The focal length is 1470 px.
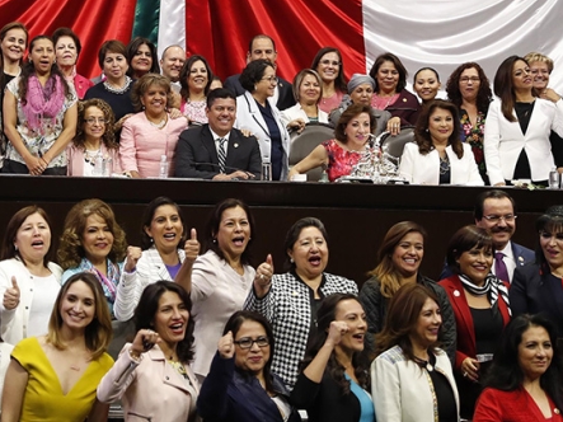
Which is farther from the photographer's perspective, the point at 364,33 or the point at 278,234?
the point at 364,33

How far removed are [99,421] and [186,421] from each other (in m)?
0.30

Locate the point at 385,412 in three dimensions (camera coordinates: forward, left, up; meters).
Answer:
(5.14, -0.36, -0.69)

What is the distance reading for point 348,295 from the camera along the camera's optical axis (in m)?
5.15

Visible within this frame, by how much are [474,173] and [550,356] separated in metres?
1.86

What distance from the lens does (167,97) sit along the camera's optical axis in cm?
719

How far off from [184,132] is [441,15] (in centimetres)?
377

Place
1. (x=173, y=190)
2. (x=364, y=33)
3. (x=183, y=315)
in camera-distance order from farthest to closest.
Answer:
(x=364, y=33) → (x=173, y=190) → (x=183, y=315)

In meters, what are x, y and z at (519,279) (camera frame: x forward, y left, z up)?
(6.05, -0.95, -0.27)

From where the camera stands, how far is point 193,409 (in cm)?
510

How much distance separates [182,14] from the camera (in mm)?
9880

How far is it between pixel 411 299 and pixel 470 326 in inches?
20.0

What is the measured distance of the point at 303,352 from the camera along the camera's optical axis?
5370mm

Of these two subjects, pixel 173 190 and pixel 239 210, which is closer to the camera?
pixel 239 210

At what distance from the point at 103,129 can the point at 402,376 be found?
2.42 meters

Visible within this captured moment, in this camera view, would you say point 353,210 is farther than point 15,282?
Yes

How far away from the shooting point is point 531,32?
33.9 feet

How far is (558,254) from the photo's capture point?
601 cm

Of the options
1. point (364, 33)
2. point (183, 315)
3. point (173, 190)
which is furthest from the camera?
point (364, 33)

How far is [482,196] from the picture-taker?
633cm

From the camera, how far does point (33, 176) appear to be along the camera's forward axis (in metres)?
6.74

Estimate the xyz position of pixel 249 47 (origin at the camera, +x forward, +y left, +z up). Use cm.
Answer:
(971, 21, 108)

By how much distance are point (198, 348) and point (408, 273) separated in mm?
874
